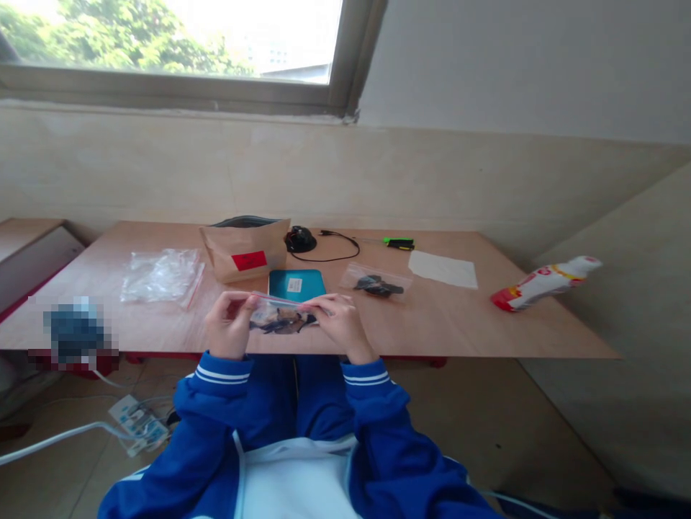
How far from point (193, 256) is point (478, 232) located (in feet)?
3.008

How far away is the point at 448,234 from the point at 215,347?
82.1 cm

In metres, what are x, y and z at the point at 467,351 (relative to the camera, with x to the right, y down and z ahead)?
(0.232, 0.243, 0.519)

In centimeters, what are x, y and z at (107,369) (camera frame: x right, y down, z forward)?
(-91.8, 57.6, 70.9)

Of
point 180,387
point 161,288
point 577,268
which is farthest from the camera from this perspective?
point 577,268

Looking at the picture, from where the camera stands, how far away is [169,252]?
0.529m

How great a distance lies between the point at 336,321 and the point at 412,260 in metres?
0.453

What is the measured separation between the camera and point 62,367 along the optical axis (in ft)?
1.070

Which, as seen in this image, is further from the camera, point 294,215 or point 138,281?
point 294,215

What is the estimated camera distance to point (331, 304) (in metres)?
0.338

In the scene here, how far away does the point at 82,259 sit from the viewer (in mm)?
464

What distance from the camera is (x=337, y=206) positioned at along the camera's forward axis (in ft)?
2.330

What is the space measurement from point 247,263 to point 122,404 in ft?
2.901

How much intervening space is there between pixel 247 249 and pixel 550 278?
58.3cm

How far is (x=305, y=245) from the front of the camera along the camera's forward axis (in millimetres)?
676

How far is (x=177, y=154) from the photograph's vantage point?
495 millimetres

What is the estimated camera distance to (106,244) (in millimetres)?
517

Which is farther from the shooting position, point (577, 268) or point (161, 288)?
point (577, 268)

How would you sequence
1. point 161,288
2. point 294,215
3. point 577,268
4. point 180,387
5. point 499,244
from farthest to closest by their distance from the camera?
point 499,244 → point 294,215 → point 577,268 → point 161,288 → point 180,387

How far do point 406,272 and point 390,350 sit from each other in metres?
0.276

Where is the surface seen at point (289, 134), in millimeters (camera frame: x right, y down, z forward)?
(-132, -390, 526)

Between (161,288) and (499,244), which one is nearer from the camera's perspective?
(161,288)

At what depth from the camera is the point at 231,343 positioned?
0.254 metres
